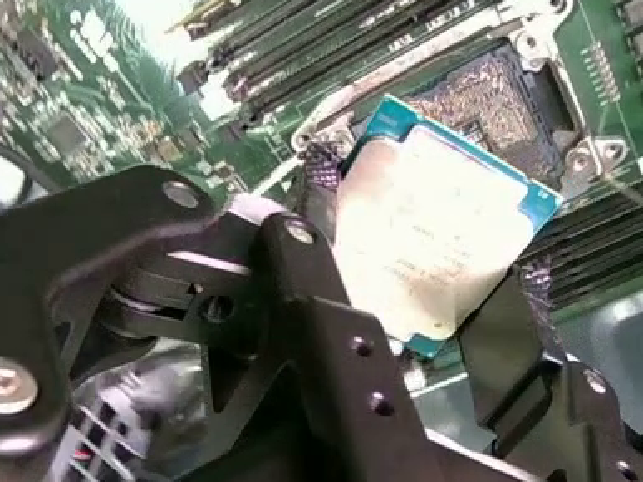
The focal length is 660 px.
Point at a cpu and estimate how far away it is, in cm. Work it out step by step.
Pixel: (442, 213)
Endpoints: (339, 184), (498, 280)
Span in the image = sqrt((498 - 339)^2 + (280 - 184)^2) = 186 px
Physical span ≈ 4.2 cm
Distance from the camera = focal length * physical span / span in the image = 660 * 4.2 / 186 = 14.9 cm
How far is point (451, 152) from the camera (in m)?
0.136
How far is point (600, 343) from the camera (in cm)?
25.9
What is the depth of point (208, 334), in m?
0.107
